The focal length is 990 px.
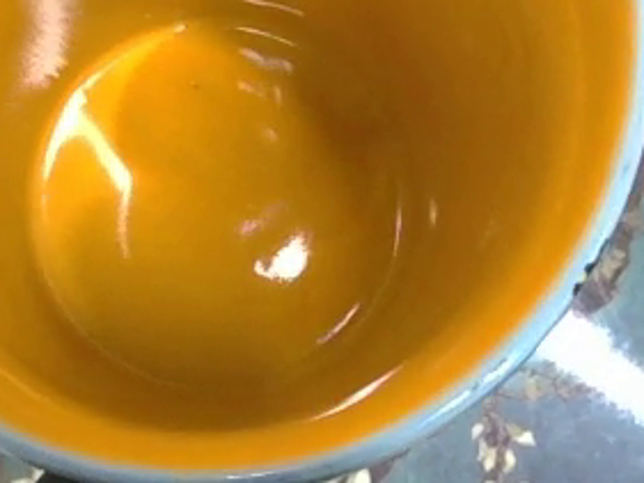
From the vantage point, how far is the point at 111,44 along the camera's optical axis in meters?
0.137

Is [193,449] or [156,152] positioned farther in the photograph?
[156,152]

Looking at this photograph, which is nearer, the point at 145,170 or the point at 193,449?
the point at 193,449

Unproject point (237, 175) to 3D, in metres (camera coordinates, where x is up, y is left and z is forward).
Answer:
(0.009, 0.012, 0.138)

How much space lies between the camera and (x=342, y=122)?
0.458ft

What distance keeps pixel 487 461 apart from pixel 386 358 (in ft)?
0.464

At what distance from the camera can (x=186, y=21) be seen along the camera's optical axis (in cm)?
13.9

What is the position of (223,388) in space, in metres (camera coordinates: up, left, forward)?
(-0.020, 0.014, 0.134)

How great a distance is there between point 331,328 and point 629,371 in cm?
13.9

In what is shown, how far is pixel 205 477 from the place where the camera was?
0.087 meters

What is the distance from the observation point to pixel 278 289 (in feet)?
0.447

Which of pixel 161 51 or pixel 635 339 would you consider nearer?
pixel 161 51

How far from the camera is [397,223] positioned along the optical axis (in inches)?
5.44

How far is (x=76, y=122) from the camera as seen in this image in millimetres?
137

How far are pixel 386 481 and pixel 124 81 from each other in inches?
5.64

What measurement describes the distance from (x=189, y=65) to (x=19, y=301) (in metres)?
0.041

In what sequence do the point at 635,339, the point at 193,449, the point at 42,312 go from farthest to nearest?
the point at 635,339 → the point at 42,312 → the point at 193,449

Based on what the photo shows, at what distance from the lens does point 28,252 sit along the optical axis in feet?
0.432

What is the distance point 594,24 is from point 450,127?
3.0 centimetres

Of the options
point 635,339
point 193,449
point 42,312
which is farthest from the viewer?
point 635,339

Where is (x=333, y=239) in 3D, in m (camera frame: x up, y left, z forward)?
(0.000, -0.001, 0.138)

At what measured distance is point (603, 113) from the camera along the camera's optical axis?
97 millimetres

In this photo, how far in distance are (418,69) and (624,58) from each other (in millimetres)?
39
